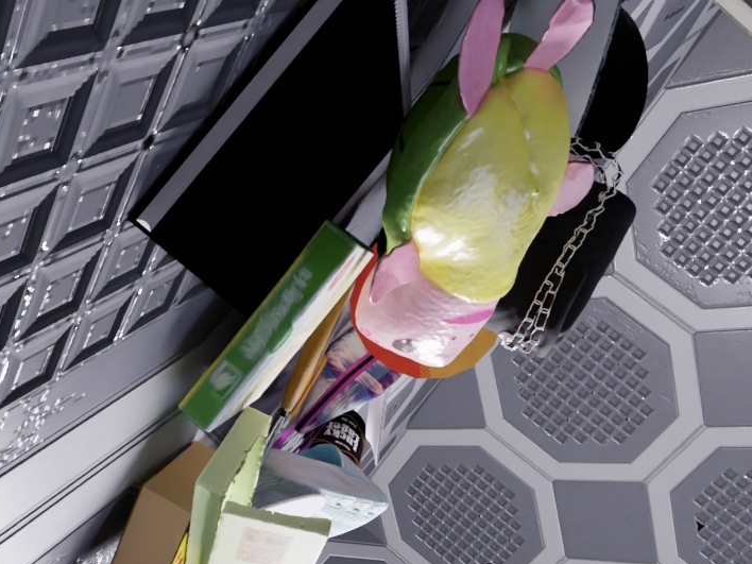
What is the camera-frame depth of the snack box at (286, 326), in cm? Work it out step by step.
Opposite edges: (352, 236), (199, 427)
Actual span across the line of sight ≈ 15.1 cm
Span in the image = sqrt((352 - 199)^2 + (427 - 236)^2) = 245 px
Focal length ≈ 970 px
Distance = focal length * actual span / span in the image = 970 * 15.1 / 245 = 59.8 cm
